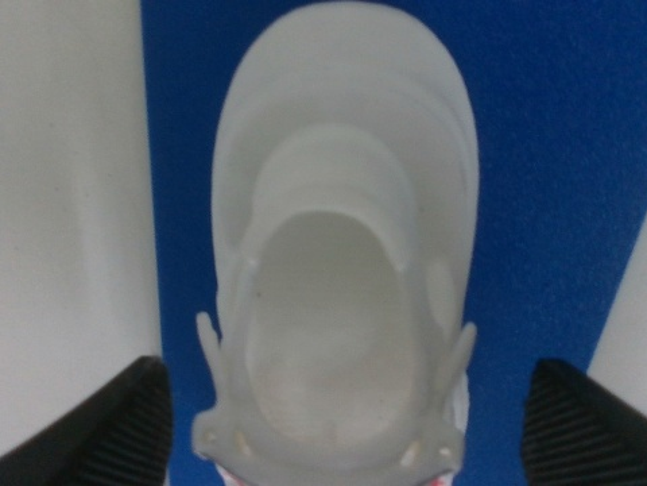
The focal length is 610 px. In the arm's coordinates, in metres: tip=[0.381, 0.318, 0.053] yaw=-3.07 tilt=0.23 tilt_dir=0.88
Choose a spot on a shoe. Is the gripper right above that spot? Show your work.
Shoe: at (345, 243)
Going straight down, the gripper lands at: (362, 308)
Offset right in the image ~ -0.005 m
Offset up in the image ~ 0.017 m
Image right, in the arm's axes = (cos(yaw), sin(yaw)) = (cos(-3.07), sin(-3.07)) = (-0.997, -0.072)
Image up, in the arm's axes = (-sin(yaw), cos(yaw)) = (0.072, -0.997)
Move = offset right * image right + offset up * image up = -0.005 * (-0.997, -0.072) + 0.017 * (0.072, -0.997) = (0.006, -0.017) m
New position = tip + move = (0.381, 0.318) + (0.006, -0.017) = (0.387, 0.301) m
Length of the move = sqrt(0.006**2 + (-0.017)**2) = 0.018 m
Lined up (within 0.02 m)? 0.018 < 0.02, so yes
